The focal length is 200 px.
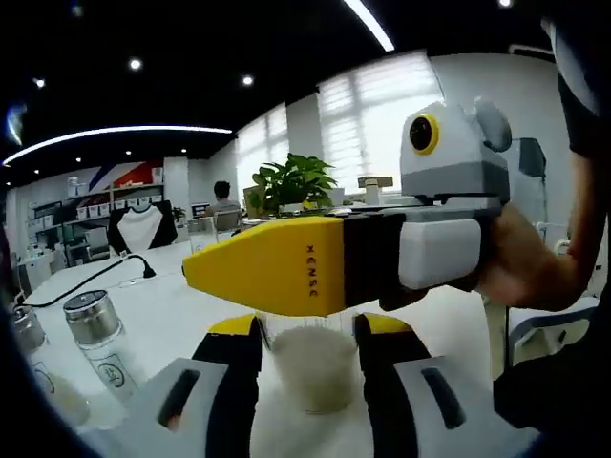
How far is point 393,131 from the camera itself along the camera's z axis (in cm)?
196.3

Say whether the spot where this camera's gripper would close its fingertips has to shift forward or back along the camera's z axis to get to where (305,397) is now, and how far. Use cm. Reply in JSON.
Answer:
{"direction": "back", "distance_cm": 4.2}

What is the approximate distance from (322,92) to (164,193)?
397.3 cm

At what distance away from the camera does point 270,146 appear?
3.244 meters

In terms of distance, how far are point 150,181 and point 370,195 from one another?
16.080 ft

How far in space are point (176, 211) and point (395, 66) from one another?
361.7 cm

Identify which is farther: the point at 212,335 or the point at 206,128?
the point at 206,128

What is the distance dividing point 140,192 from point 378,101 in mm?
4904

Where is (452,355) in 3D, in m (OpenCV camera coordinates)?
(0.111, 0.101, 0.106)

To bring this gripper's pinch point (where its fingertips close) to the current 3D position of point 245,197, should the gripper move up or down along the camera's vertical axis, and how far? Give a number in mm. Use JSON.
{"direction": "up", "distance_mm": 226}

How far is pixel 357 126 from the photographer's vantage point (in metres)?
2.224

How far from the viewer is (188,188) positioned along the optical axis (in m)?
4.307

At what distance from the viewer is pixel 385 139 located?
205.0 centimetres

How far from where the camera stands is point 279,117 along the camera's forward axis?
9.886ft

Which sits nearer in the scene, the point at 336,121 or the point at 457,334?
the point at 457,334

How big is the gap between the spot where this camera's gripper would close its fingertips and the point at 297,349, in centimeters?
4.3

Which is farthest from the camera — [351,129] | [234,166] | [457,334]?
[234,166]

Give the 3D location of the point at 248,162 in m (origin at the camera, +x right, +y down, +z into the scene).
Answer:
(-1.250, -1.289, 3.682)

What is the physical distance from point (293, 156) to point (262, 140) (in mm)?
2940

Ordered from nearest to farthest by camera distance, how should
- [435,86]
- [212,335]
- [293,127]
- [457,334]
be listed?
[212,335] → [457,334] → [435,86] → [293,127]

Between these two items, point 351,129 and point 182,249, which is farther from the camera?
point 351,129

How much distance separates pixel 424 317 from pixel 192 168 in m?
5.590

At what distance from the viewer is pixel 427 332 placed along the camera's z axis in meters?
0.146

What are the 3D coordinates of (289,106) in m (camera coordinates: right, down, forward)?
(-0.358, -1.945, 2.781)

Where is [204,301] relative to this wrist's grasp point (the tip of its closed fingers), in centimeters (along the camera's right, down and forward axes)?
(-16.0, 6.0, 13.5)

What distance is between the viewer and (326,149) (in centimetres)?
255.3

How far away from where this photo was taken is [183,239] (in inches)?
91.14
